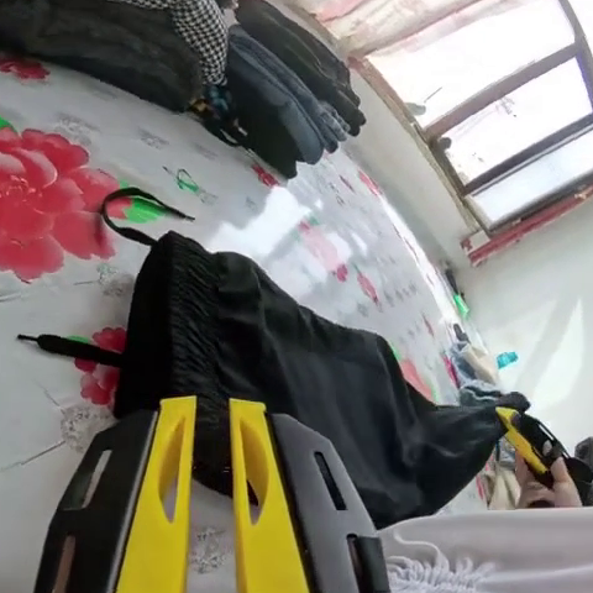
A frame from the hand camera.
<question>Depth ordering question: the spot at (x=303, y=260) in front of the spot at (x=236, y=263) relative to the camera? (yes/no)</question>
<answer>no</answer>
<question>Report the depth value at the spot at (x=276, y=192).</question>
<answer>80.2 cm</answer>
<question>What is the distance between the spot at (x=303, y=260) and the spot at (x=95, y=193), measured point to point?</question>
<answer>41.3 cm</answer>
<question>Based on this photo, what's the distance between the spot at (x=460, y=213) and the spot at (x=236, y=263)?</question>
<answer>286.8 cm</answer>
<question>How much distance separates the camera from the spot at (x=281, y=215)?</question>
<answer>73.5 cm</answer>
